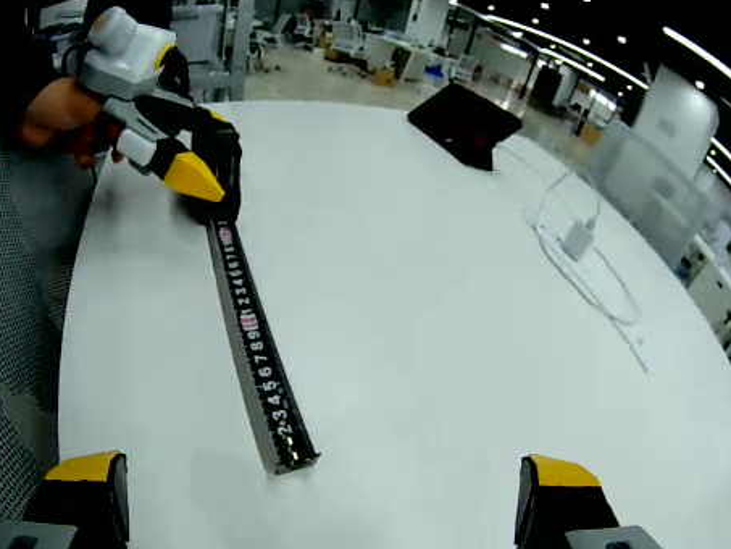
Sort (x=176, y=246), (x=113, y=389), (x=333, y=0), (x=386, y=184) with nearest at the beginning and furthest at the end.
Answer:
(x=113, y=389), (x=176, y=246), (x=386, y=184), (x=333, y=0)

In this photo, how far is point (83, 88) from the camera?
0.179 metres

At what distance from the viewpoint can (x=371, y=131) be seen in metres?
0.583

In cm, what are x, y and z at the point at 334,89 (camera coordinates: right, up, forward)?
(-25.2, 181.4, 299.7)

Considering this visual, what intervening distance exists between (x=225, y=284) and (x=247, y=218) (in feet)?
0.325

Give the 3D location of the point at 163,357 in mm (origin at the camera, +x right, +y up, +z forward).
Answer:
(-134, -56, 196)

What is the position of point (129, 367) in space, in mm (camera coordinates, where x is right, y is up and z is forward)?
(-155, -61, 182)

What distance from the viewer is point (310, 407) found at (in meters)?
0.203

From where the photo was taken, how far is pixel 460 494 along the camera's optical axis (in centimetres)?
18.4

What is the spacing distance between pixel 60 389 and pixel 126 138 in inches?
7.77

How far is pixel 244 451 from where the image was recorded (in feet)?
0.560

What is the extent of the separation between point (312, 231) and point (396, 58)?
4343mm

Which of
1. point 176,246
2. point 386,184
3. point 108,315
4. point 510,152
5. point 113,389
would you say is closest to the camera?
point 113,389

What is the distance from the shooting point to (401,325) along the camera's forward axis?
0.273 meters

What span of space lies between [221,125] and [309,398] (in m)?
0.257

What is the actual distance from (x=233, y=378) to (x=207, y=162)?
0.652 feet

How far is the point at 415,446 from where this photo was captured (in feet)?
0.665

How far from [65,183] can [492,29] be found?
6077 mm

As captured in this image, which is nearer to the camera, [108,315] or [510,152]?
[108,315]

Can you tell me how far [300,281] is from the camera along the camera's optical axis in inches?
10.95

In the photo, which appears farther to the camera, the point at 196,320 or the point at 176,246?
the point at 176,246

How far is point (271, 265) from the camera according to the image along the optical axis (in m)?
0.282

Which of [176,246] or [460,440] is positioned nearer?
[460,440]
